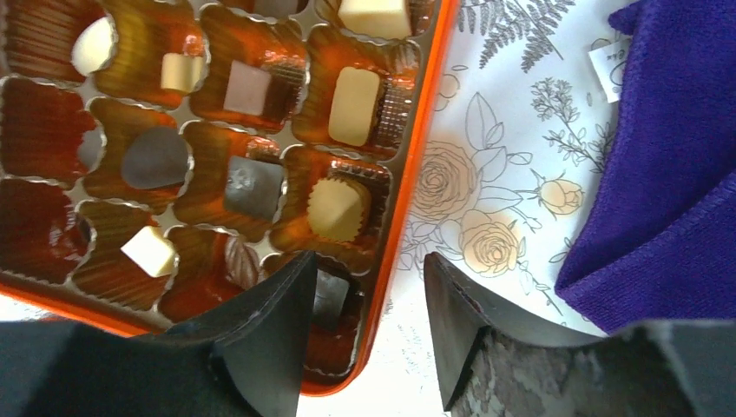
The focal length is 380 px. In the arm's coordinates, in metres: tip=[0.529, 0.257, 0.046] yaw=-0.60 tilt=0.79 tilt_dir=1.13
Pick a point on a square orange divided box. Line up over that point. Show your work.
Square orange divided box: at (218, 30)
Where the gripper would land: (375, 251)
Gap right in the image ≈ -0.062 m
Gap up in the image ≈ 0.093 m
Image right, in the arm's axes = (cos(yaw), sin(yaw)) = (cos(-0.60), sin(-0.60)) = (0.825, -0.565)
Image up, in the arm's axes = (-sin(yaw), cos(yaw)) = (0.565, 0.825)
Move = gap right · image right + gap up · image up = -0.062 · (0.825, -0.565) + 0.093 · (0.565, 0.825) = (0.001, 0.112) m
New position = tip + move = (0.529, 0.257) + (0.001, 0.112) = (0.530, 0.369) m
Distance to move = √(0.001² + 0.112²) = 0.112 m
Lined up to begin with (within 0.02 m)? 0.112 ≥ 0.02, so no
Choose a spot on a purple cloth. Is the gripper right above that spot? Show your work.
Purple cloth: at (650, 264)
Where the gripper would land: (375, 251)
Gap right in the image ≈ 0.114 m
Gap up in the image ≈ -0.003 m
Image right, in the arm's axes = (cos(yaw), sin(yaw)) = (cos(-0.60), sin(-0.60)) = (0.825, -0.565)
Image up, in the arm's axes = (-sin(yaw), cos(yaw)) = (0.565, 0.825)
Move = gap right · image right + gap up · image up = 0.114 · (0.825, -0.565) + (-0.003) · (0.565, 0.825) = (0.092, -0.067) m
New position = tip + move = (0.529, 0.257) + (0.092, -0.067) = (0.621, 0.190) m
Distance to move = √(0.092² + (-0.067)²) = 0.114 m
Lined up (within 0.02 m)? 0.114 ≥ 0.02, so no
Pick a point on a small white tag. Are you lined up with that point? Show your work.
Small white tag: at (609, 56)
Where the gripper would land: (375, 251)
Gap right in the image ≈ 0.097 m
Gap up in the image ≈ 0.082 m
Image right, in the arm's axes = (cos(yaw), sin(yaw)) = (cos(-0.60), sin(-0.60)) = (0.825, -0.565)
Image up, in the arm's axes = (-sin(yaw), cos(yaw)) = (0.565, 0.825)
Move = gap right · image right + gap up · image up = 0.097 · (0.825, -0.565) + 0.082 · (0.565, 0.825) = (0.126, 0.013) m
New position = tip + move = (0.529, 0.257) + (0.126, 0.013) = (0.655, 0.270) m
Distance to move = √(0.126² + 0.013²) = 0.127 m
Lined up (within 0.02 m)? 0.127 ≥ 0.02, so no
